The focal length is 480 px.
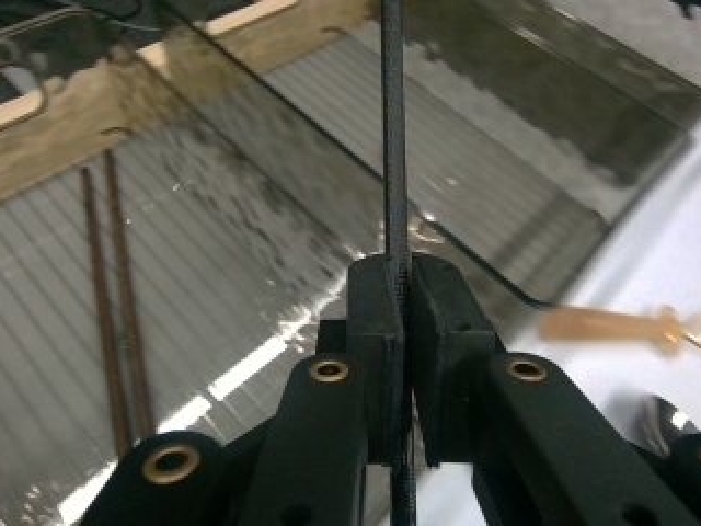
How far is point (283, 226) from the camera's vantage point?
0.222 metres

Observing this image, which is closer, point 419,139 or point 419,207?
point 419,207

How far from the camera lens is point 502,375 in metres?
0.069

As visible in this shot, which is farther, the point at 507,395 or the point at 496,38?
the point at 496,38

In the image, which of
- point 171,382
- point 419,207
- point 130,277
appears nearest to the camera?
point 171,382

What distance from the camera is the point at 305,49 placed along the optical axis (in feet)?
1.176

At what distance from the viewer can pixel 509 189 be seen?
0.309 m

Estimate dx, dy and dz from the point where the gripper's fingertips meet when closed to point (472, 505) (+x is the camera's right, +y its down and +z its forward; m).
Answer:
(0.043, 0.099, 0.094)

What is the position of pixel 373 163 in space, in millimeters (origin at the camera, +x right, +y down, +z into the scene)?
(15, -64, 305)

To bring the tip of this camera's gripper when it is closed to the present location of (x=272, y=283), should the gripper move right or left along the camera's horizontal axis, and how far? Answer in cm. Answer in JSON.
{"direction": "left", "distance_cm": 5.1}

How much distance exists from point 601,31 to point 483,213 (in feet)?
0.419

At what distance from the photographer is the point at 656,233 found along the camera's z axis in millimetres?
307

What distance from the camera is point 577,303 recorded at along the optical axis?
0.884 feet

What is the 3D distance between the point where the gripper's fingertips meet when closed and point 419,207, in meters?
0.185

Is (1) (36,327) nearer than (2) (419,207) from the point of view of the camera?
Yes

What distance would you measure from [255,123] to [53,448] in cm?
17.3

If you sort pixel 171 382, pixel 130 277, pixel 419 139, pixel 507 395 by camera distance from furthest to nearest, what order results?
pixel 419 139 → pixel 130 277 → pixel 171 382 → pixel 507 395

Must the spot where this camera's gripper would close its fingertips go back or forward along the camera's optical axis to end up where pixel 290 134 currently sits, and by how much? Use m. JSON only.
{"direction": "forward", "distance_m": 0.115}

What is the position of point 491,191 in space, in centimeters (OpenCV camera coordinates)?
(9.1, -4.6, 30.5)

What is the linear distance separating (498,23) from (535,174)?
0.098 metres

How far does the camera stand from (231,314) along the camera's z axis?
238 millimetres

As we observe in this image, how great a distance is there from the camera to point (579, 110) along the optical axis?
0.280 m

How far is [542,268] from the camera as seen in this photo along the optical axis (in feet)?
0.916

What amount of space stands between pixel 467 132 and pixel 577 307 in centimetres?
14.6

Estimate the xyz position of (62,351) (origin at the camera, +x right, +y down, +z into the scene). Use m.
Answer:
(-0.132, 0.041, 0.218)

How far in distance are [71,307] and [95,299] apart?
0.011m

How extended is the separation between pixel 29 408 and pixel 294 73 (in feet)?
0.860
